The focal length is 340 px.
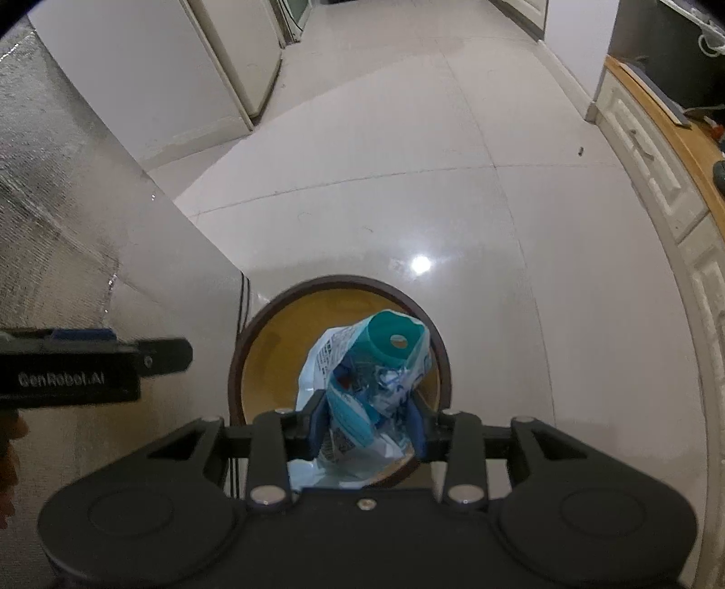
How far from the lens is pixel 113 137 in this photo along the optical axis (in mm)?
304

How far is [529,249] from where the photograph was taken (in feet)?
2.116

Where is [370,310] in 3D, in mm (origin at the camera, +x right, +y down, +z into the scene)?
(-1, -5, 437)

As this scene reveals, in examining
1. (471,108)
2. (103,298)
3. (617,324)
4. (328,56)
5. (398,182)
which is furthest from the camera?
(328,56)

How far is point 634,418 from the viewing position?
0.490m

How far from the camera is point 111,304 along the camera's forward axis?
311 mm

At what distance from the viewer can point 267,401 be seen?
1.396ft

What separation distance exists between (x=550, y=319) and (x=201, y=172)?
103.9 centimetres

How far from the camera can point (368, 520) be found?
0.051 metres

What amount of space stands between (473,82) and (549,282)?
0.735 metres

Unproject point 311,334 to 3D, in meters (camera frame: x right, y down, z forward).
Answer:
(-0.084, 0.027, 0.475)

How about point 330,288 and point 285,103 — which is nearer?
point 330,288

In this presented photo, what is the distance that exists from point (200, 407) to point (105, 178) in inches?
15.08

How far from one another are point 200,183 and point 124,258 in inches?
26.43

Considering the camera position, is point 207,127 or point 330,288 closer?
point 330,288

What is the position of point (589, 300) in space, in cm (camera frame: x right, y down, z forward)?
(44.6, -2.9, 58.7)

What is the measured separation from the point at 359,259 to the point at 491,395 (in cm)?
37.6

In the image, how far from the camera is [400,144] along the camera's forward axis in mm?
800

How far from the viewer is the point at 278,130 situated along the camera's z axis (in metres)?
0.904

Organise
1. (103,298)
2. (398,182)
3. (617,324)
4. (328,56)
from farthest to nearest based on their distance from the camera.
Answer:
(328,56)
(398,182)
(617,324)
(103,298)

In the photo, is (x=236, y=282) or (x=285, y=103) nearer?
(x=236, y=282)

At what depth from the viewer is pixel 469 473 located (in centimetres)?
6.4

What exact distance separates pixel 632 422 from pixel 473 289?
43.3cm
